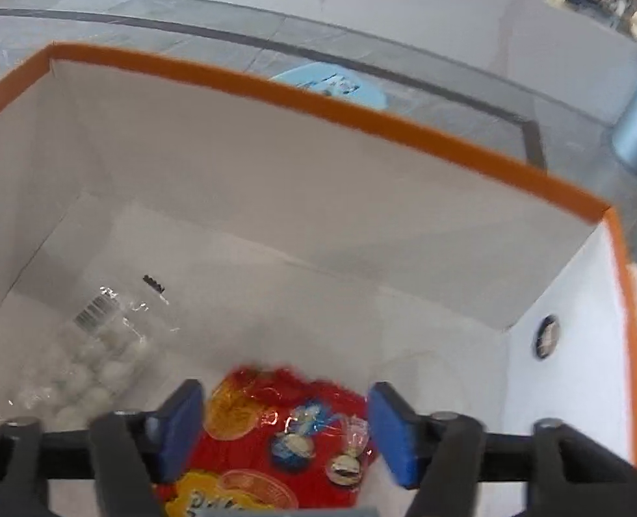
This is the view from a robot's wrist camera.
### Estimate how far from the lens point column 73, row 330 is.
22.0 cm

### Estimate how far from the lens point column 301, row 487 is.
18.3 cm

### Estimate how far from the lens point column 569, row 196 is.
20.1 cm

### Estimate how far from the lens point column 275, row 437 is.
19.4 cm

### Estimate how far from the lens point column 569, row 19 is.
114.3 cm

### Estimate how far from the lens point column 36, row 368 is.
21.4 cm

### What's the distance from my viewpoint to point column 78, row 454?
7.9 cm

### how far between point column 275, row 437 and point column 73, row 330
11.4 cm

